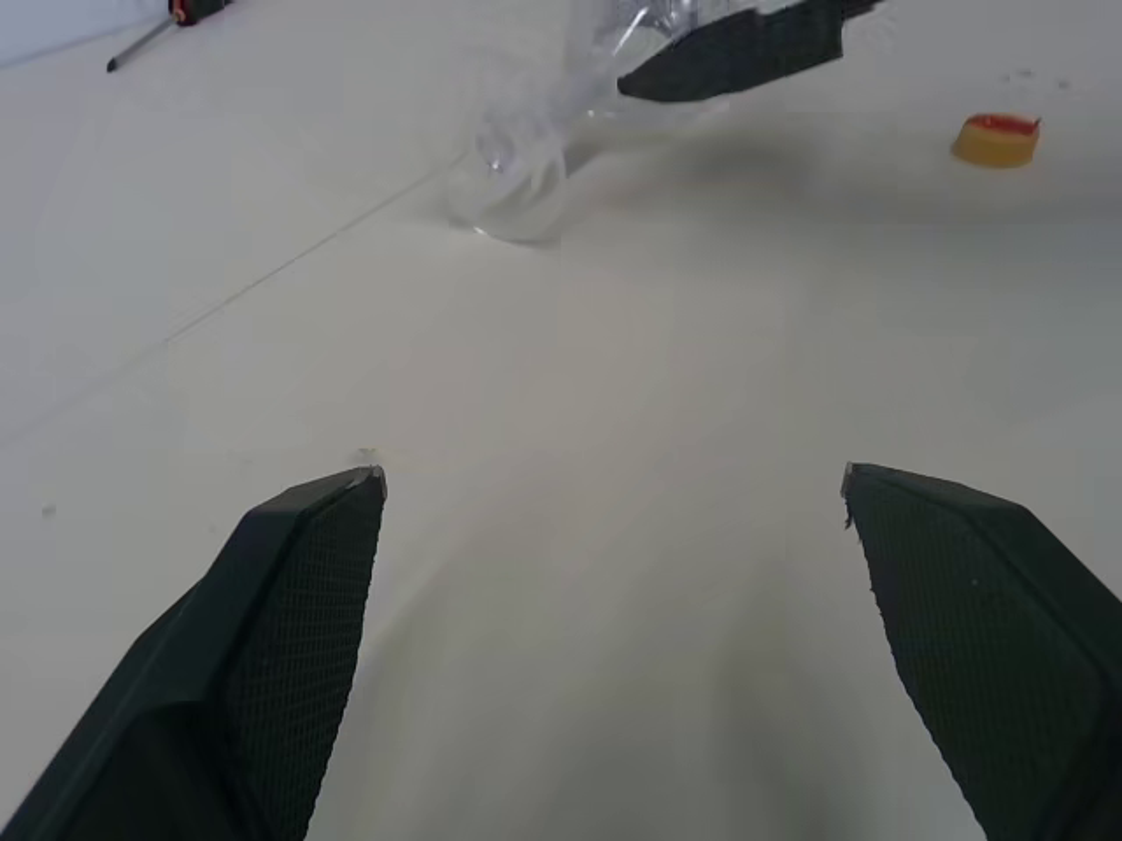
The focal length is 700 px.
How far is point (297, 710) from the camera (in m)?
0.069
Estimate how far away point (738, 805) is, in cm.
11.8
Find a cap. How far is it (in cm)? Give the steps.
Position in the image: (996, 141)
Endpoints: (996, 114), (996, 167)
Apparent span = 167 - 114 = 53 px
Physical span: about 2.2 cm
Distance = focal length * physical span / apparent span = 700 * 2.2 / 53 = 29.1 cm
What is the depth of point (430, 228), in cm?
29.5
